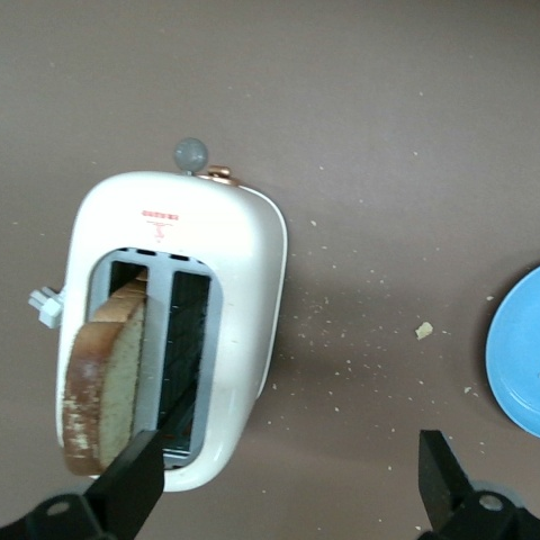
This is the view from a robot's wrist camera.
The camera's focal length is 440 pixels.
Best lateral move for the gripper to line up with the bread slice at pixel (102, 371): left.
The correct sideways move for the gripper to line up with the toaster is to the left.
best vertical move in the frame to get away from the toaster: down
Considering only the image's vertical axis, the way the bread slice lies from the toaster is down.
